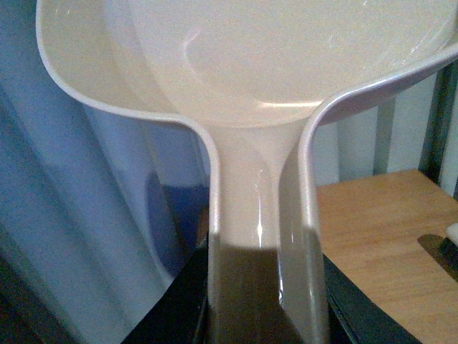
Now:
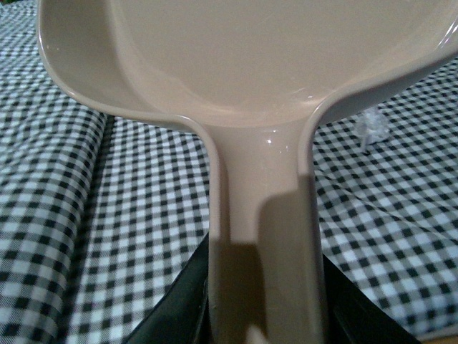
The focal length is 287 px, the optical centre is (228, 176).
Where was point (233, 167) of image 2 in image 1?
moved
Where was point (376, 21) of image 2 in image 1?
out of view
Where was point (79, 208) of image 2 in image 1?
out of view
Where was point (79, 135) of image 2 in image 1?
out of view
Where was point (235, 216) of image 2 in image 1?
moved
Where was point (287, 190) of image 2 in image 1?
moved
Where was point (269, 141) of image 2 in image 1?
moved
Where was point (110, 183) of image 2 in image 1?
out of view
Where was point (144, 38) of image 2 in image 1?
out of view
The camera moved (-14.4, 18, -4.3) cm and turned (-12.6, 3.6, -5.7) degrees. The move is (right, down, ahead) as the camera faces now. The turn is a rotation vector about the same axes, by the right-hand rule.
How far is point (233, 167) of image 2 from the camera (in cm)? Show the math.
Same point in image 1: it moved, so can't triangulate
Depth ≈ 9.5 cm
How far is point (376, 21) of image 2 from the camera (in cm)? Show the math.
Same point in image 1: out of view, so can't triangulate
Depth ≈ 14.4 cm
